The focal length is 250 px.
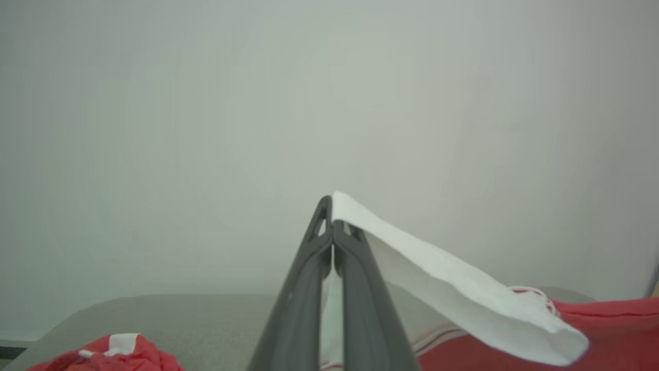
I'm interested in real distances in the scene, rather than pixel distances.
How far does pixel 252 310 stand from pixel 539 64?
0.94 m

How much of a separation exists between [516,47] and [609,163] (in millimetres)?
518

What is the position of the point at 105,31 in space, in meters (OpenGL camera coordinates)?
(-0.493, 0.324, -0.526)

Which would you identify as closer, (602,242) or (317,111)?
(317,111)

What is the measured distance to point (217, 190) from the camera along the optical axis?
603 mm

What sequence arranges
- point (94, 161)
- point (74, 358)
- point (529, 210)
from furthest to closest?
point (529, 210)
point (94, 161)
point (74, 358)

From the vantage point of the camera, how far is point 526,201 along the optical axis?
742mm

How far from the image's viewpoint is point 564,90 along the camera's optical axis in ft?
2.33

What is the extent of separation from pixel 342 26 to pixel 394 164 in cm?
36.5

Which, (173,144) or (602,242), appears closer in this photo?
(173,144)

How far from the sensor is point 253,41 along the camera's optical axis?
577 mm

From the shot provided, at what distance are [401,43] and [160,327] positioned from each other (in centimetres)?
74.8

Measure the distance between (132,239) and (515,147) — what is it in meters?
1.04

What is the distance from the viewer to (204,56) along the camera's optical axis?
0.56 m

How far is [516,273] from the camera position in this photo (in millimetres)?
772

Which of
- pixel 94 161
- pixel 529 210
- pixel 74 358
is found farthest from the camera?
pixel 529 210

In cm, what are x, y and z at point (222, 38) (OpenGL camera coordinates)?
(-24.4, 32.0, -56.5)

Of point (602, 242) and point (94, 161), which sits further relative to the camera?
point (602, 242)

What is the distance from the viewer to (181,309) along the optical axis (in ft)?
1.28

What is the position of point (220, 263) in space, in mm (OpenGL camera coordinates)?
(-272, -213, -623)

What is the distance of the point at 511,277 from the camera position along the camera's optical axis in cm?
77.1

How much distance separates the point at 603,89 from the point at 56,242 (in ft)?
5.14

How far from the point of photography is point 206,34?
559mm
